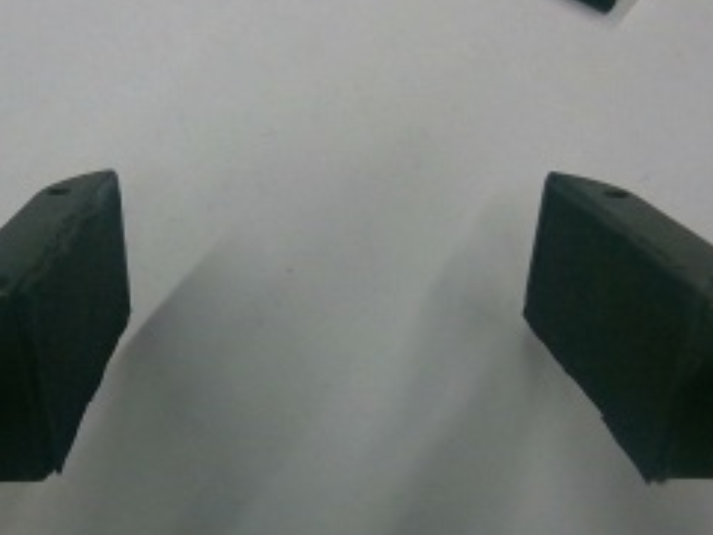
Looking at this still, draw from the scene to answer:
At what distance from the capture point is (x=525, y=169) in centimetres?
12.5

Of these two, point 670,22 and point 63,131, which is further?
point 670,22

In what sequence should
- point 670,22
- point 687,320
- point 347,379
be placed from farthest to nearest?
point 670,22 > point 347,379 > point 687,320

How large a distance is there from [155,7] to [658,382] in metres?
0.122

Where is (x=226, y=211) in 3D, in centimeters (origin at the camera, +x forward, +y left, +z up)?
(11.7, 2.4, 1.0)

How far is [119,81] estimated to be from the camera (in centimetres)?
12.8

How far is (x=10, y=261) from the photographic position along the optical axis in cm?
6.7

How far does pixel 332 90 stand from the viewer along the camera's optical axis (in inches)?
5.15

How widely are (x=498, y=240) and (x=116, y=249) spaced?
0.218 feet

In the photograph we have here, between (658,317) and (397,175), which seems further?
(397,175)

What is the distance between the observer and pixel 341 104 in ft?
0.424

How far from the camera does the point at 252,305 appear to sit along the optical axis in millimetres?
110

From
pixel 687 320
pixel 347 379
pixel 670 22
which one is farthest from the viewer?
pixel 670 22

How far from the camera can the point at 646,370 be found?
8.1cm

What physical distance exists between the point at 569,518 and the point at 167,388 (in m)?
0.064

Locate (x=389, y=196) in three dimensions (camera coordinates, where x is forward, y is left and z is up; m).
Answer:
(0.121, -0.006, 0.013)

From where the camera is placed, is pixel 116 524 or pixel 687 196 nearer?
pixel 116 524

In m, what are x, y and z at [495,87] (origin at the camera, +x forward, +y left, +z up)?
(0.134, -0.028, 0.037)

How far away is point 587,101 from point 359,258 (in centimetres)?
5.9

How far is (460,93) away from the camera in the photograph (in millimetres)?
133

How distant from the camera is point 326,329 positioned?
0.109 meters

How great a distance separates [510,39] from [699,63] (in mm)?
39

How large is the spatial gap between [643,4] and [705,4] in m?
0.014
